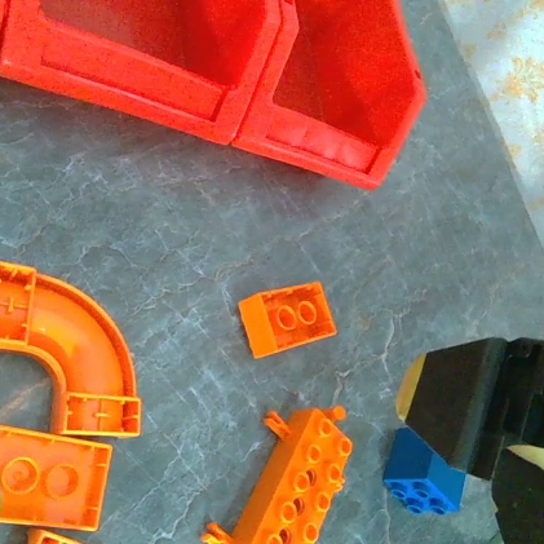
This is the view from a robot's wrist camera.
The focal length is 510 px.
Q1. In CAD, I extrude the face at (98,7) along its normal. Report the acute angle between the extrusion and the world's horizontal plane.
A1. 89 deg

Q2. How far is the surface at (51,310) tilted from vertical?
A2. 83 deg

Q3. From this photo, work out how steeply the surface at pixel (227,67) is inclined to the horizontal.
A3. 88 deg

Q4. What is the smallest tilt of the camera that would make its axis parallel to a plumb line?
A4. 45 deg

